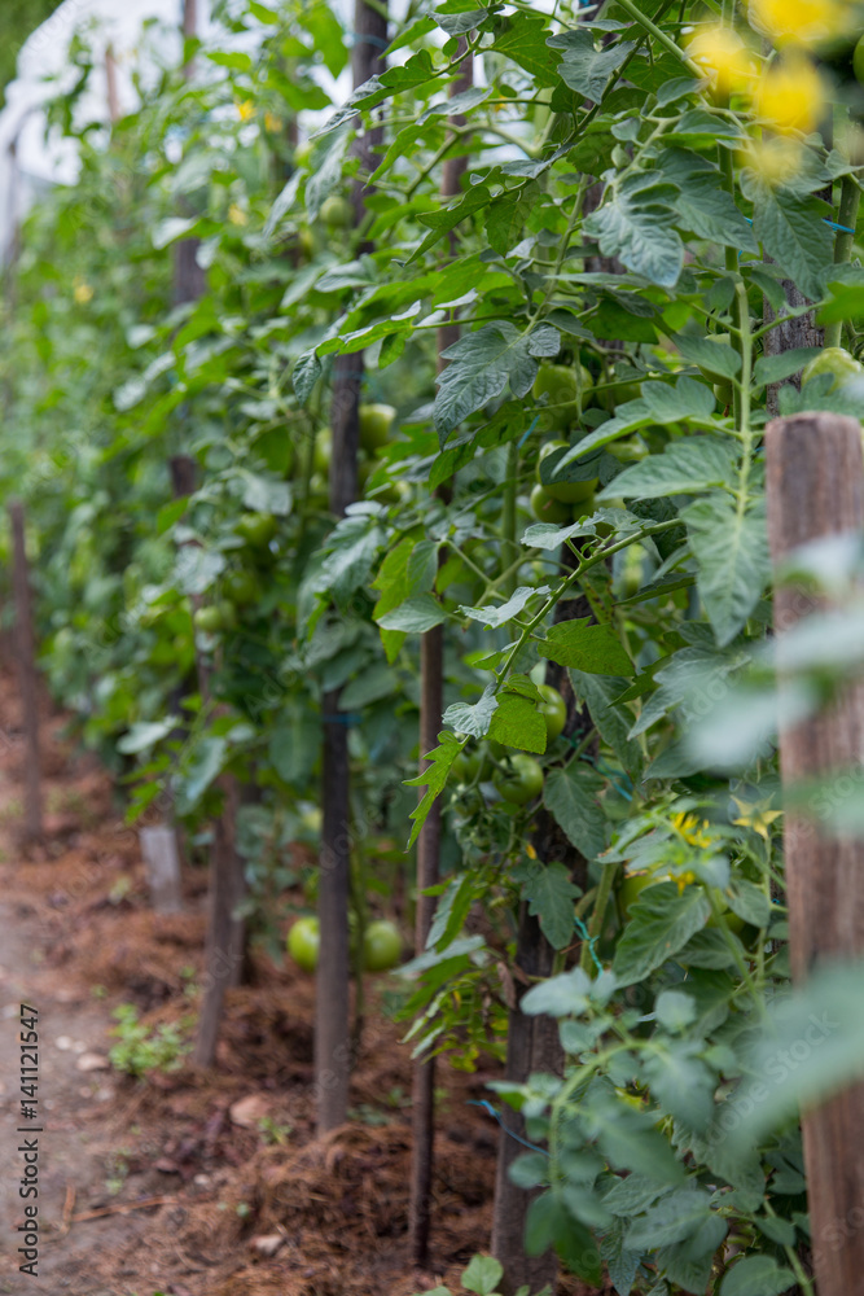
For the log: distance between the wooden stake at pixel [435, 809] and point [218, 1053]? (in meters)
0.90 m
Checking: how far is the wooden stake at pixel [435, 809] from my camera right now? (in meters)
1.84 m
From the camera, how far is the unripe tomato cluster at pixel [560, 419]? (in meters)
1.56 m
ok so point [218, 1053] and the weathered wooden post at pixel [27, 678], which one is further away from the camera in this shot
the weathered wooden post at pixel [27, 678]
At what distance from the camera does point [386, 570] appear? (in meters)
1.61 m
